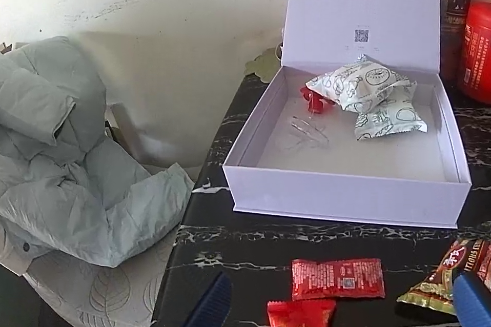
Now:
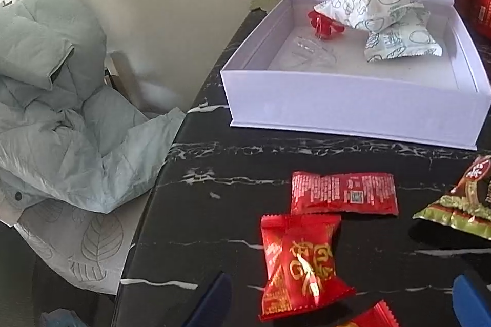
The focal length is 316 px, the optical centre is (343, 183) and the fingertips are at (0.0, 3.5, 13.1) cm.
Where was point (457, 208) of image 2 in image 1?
[434, 293]
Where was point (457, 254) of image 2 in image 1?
out of view
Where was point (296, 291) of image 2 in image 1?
out of view
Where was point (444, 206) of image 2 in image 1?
[423, 292]
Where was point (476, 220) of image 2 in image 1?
[451, 303]
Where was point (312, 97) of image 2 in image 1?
[307, 191]
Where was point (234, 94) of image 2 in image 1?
[236, 186]
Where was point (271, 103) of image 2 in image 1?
[270, 194]
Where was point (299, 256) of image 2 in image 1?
out of view
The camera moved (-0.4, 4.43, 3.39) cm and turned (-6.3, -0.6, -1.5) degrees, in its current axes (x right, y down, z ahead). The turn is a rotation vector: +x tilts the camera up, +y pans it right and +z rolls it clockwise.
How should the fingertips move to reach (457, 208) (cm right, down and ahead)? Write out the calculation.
Same point in image 1: (434, 293)
Lens distortion: too large to triangulate
Estimated depth ≈ 19.4 cm
Right of the camera ≈ 7.3 cm
Down from the camera ≈ 1.6 cm
From the fingertips = (right, down, depth) - fingertips = (7.3, 1.6, 19.4) - (0.0, 3.5, 13.1) = (7.3, -1.9, 6.3) cm
Is that point where the fingertips would close? no
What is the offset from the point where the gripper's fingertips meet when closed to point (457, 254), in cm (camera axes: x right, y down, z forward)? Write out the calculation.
Same point in image 1: out of view, so can't triangulate
Estimated depth ≈ 20.2 cm
Right of the camera ≈ 7.8 cm
Down from the camera ≈ 4.8 cm
From the fingertips = (right, down, depth) - fingertips = (7.8, 4.8, 20.2) - (0.0, 3.5, 13.1) = (7.8, 1.3, 7.1) cm
Is that point where the fingertips would close? no
